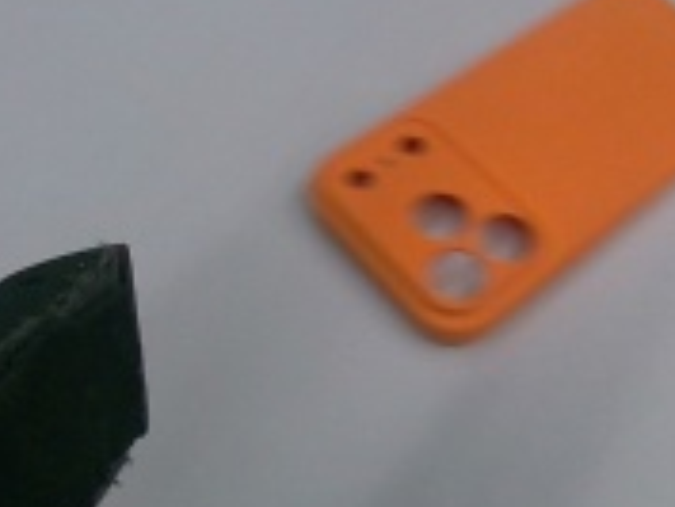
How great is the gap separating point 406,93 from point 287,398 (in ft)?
0.375

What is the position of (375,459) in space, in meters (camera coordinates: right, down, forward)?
(0.011, 0.055, 0.224)

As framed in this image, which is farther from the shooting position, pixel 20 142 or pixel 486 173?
pixel 20 142

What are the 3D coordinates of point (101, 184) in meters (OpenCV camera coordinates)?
(-0.073, -0.022, 0.277)

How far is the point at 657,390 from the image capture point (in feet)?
0.738

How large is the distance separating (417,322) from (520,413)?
0.038m

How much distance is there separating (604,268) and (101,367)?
19.1 cm

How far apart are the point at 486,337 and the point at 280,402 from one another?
0.060m

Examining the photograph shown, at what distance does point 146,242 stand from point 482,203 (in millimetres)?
103

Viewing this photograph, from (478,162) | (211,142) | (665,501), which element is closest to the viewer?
(665,501)

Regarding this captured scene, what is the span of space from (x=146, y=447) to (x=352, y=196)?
90mm

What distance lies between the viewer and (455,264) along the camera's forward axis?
0.781 feet

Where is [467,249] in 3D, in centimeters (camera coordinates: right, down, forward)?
(3.8, -0.1, 23.8)

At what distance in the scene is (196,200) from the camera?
0.271m

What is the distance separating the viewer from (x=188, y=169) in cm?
27.8

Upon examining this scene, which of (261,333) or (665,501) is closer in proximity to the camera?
(665,501)

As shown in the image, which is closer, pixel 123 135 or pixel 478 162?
pixel 478 162

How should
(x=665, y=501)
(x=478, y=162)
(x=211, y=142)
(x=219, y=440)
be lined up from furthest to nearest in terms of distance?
(x=211, y=142) → (x=478, y=162) → (x=219, y=440) → (x=665, y=501)

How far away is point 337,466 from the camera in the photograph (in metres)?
0.224

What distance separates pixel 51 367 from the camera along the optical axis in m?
0.077

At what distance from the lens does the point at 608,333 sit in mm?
235

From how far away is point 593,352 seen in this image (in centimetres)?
23.2

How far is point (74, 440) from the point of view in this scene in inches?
3.18
